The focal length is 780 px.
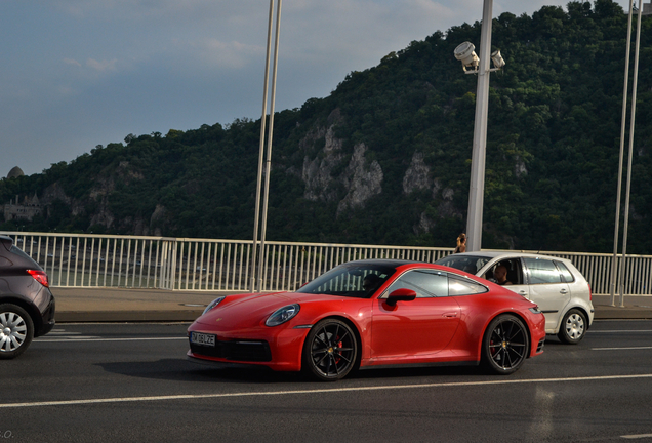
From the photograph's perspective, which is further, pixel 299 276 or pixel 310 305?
pixel 299 276

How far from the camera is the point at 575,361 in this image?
430 inches

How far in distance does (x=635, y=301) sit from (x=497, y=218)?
5417 centimetres

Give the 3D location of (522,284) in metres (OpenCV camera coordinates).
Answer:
(3.23, 1.04, 12.88)

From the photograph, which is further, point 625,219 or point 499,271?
point 625,219

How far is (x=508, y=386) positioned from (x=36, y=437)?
517 centimetres

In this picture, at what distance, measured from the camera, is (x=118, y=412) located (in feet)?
20.8

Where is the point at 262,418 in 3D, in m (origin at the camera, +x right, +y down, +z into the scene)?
(-0.51, 1.60, 6.35)

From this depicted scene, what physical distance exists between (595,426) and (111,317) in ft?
32.6

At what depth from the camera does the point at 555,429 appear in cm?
646

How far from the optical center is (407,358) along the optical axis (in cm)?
873

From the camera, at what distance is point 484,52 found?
19031 mm

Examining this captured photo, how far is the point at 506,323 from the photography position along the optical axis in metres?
9.45

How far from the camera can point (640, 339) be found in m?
14.3

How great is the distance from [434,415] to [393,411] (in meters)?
0.36

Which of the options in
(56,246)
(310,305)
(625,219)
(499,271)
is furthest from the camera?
(625,219)

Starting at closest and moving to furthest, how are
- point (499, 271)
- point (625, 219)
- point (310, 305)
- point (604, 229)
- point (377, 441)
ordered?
point (377, 441) → point (310, 305) → point (499, 271) → point (625, 219) → point (604, 229)

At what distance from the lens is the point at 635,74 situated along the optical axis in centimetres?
2395

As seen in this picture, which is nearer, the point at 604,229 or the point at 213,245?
the point at 213,245

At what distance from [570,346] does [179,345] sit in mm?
6408

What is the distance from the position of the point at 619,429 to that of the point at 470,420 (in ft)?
4.06

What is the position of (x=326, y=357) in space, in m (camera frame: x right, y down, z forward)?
(0.01, 1.44, 8.29)

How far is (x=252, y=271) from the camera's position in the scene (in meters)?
18.4
